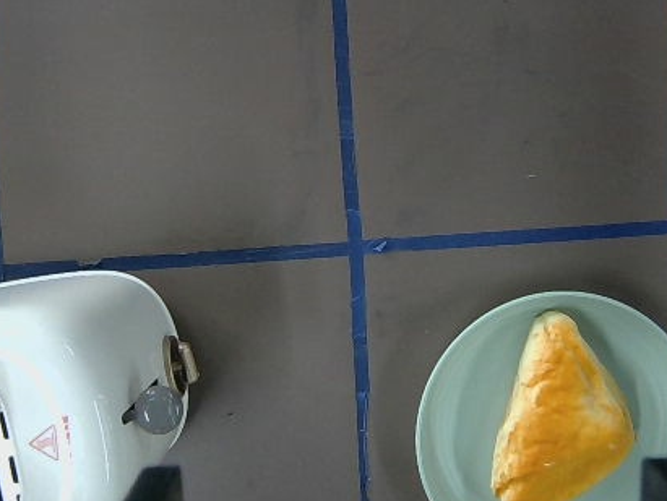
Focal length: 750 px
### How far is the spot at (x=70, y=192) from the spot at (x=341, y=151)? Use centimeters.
Around 18.7 cm

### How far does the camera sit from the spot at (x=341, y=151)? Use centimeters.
Around 51.7 cm

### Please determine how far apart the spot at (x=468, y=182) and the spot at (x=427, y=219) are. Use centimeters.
Around 3.9 cm

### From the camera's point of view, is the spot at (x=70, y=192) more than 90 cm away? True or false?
False

